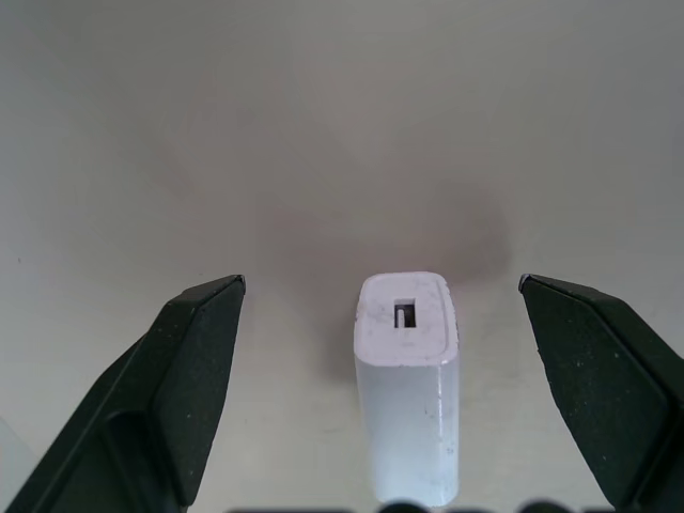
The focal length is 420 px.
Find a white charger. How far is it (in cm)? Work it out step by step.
Position in the image: (404, 330)
Opposite edges: (359, 389), (457, 389)
Apparent size = 457 - 359 = 98 px
Physical size: about 2.3 cm
Depth = focal length * physical size / apparent size = 420 * 2.3 / 98 = 9.9 cm
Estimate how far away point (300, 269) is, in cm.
12.0
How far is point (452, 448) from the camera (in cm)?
10.5
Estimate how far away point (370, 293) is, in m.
0.107
